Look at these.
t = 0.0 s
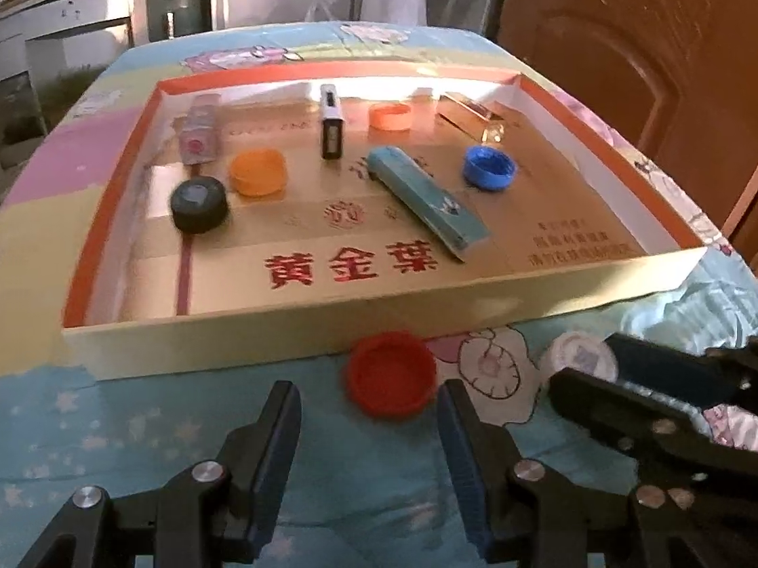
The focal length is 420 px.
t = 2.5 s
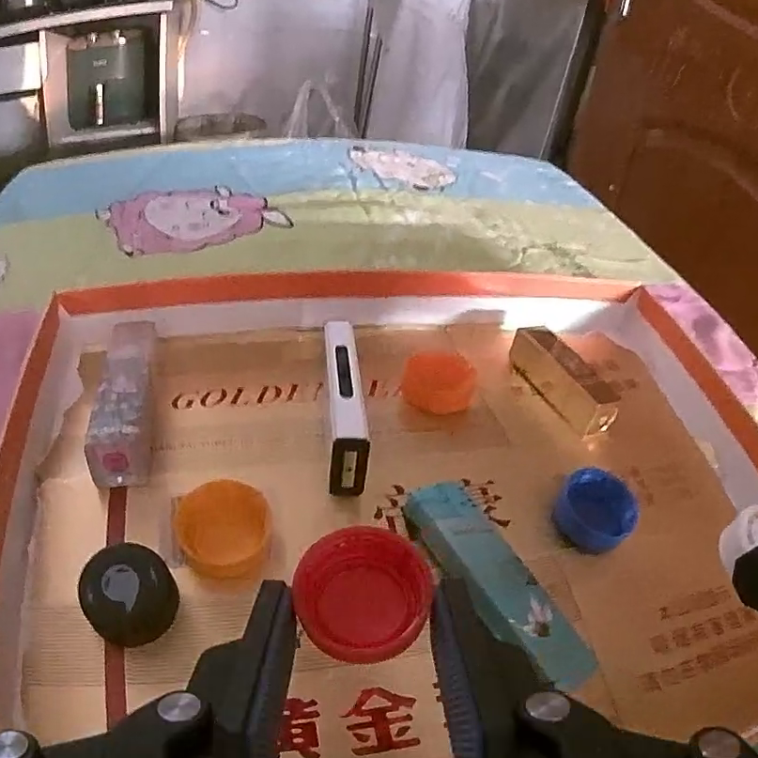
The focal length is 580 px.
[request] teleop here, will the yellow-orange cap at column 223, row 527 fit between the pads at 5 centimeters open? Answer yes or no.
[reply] yes
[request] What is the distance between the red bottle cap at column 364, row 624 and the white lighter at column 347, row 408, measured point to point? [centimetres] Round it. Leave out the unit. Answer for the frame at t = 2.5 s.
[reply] 9
